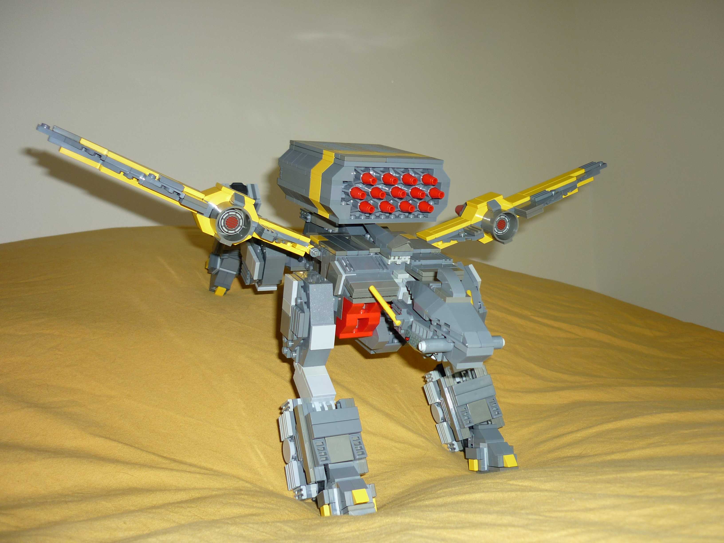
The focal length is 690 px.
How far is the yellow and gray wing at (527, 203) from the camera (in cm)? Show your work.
Edge pixels: (416, 233), (592, 181)
Actual span ≈ 15.0 cm
Span in pixels = √((592 - 416)² + (233 - 181)²) = 184 px
Distance from the camera = focal length · actual span / span in pixels = 690 · 15.0 / 184 = 56.2 cm
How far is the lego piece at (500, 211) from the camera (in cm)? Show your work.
Edge pixels: (418, 232), (592, 180)
Actual span ≈ 14.9 cm
Span in pixels = √((592 - 418)² + (232 - 180)²) = 182 px
Distance from the camera = focal length · actual span / span in pixels = 690 · 14.9 / 182 = 56.5 cm
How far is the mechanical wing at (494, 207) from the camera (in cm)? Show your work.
Edge pixels: (416, 233), (593, 180)
Actual span ≈ 15.1 cm
Span in pixels = √((593 - 416)² + (233 - 180)²) = 185 px
Distance from the camera = focal length · actual span / span in pixels = 690 · 15.1 / 185 = 56.3 cm
